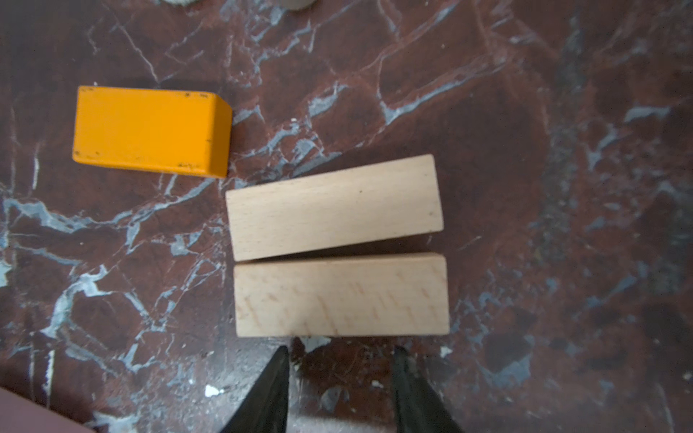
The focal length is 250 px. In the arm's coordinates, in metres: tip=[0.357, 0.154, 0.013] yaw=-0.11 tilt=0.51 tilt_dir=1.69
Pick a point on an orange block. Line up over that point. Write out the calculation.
Orange block: pixel (150, 129)
Going straight down, the gripper lands at: (337, 350)
Offset right in the image: about -0.069 m
Offset up in the image: about 0.083 m
Image right, in the arm's axes = (cos(yaw), sin(yaw)) = (cos(-0.11), sin(-0.11)) = (0.994, -0.110)
Image up, in the arm's axes = (-sin(yaw), cos(yaw)) = (0.110, 0.994)
Move = offset right * image right + offset up * image up = -0.069 * (0.994, -0.110) + 0.083 * (0.110, 0.994) = (-0.059, 0.090) m
New position = tip + move = (0.357, 0.154) + (-0.059, 0.090) = (0.298, 0.244) m
Length of the move = sqrt((-0.059)^2 + 0.090^2) = 0.108 m
Already lined up (within 0.02 m)? 0.108 >= 0.02, so no
